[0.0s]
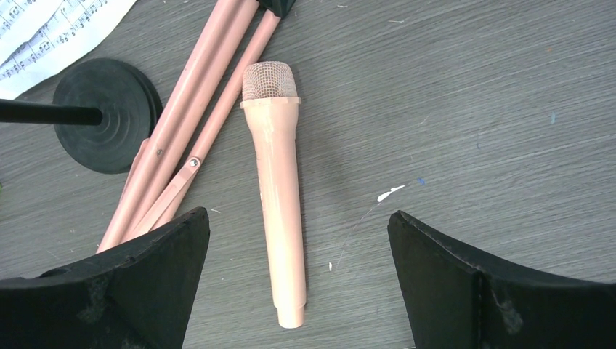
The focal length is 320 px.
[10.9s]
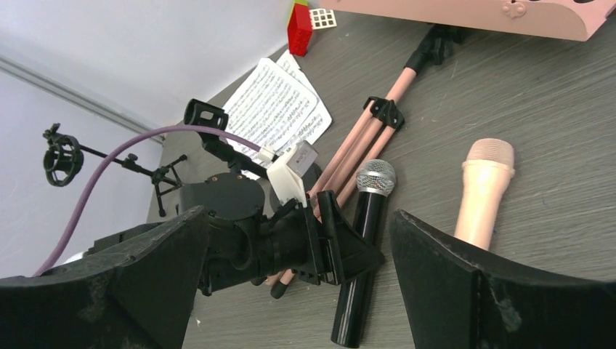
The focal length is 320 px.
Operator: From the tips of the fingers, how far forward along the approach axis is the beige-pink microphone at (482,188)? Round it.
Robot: ~11 cm
